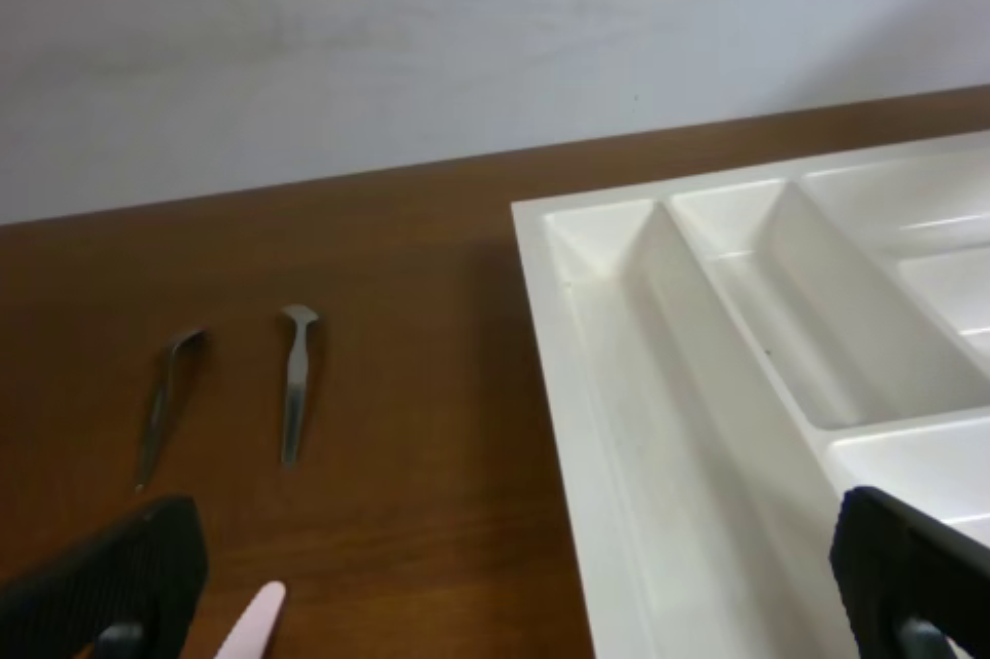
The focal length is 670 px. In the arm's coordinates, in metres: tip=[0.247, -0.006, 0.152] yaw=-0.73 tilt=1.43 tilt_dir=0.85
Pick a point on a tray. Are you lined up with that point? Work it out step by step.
Tray: at (880, 317)
Where the gripper would land if it went straight down: below the image
Offset right in the image ≈ 0.165 m
Offset up in the image ≈ 0.211 m
Image right, in the arm's axes = (cos(yaw), sin(yaw)) = (cos(-0.73), sin(-0.73)) = (0.745, -0.667)
Image up, in the arm's axes = (-sin(yaw), cos(yaw)) = (0.667, 0.745)
Move = offset right * image right + offset up * image up = 0.165 * (0.745, -0.667) + 0.211 * (0.667, 0.745) = (0.264, 0.047) m
New position = tip + move = (0.247, -0.006) + (0.264, 0.047) = (0.511, 0.041) m
Length of the move = sqrt(0.264^2 + 0.047^2) = 0.268 m
Lined up (within 0.02 m)? 0.268 >= 0.02, so no
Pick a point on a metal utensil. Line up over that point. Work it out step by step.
Metal utensil: at (296, 389)
Where the gripper would land if it went straight down: below the image
Offset right in the image ≈ -0.144 m
Offset up in the image ≈ 0.215 m
Image right, in the arm's axes = (cos(yaw), sin(yaw)) = (cos(-0.73), sin(-0.73)) = (0.745, -0.667)
Image up, in the arm's axes = (-sin(yaw), cos(yaw)) = (0.667, 0.745)
Move = offset right * image right + offset up * image up = -0.144 * (0.745, -0.667) + 0.215 * (0.667, 0.745) = (0.036, 0.256) m
New position = tip + move = (0.247, -0.006) + (0.036, 0.256) = (0.283, 0.250) m
Length of the move = sqrt(0.036^2 + 0.256^2) = 0.259 m
Already lined up (within 0.02 m)? 0.259 >= 0.02, so no
